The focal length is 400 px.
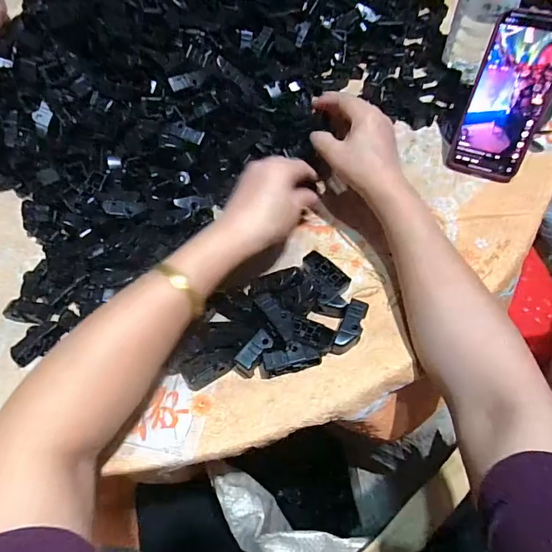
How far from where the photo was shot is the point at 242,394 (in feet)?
1.147

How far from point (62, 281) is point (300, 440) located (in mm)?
657

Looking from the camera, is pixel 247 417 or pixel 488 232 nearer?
pixel 247 417

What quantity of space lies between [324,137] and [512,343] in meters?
0.247

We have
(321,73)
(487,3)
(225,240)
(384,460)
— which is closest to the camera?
(225,240)

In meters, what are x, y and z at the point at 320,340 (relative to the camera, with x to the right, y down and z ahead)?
(0.039, 0.056, 0.351)

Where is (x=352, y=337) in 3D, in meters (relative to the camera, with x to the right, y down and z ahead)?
(0.066, 0.053, 0.350)

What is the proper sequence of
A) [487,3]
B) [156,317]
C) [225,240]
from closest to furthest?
[156,317]
[225,240]
[487,3]

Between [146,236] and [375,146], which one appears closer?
[375,146]

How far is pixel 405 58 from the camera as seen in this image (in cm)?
55.9

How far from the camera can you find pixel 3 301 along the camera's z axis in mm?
415

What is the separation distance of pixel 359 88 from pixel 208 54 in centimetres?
20.7

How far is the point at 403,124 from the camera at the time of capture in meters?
0.506

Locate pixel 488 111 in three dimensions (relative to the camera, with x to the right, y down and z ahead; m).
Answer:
(0.227, -0.176, 0.425)

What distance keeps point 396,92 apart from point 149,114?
312 mm

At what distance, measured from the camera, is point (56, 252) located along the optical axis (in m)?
0.412

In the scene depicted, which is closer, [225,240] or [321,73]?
[225,240]

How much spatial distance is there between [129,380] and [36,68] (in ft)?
1.270

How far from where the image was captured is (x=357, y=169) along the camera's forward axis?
0.371 meters

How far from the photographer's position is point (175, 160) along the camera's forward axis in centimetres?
43.6

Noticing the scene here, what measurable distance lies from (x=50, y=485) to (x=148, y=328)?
0.359 feet

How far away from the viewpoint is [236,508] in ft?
1.486

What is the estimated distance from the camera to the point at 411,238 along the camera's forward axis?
0.350 meters
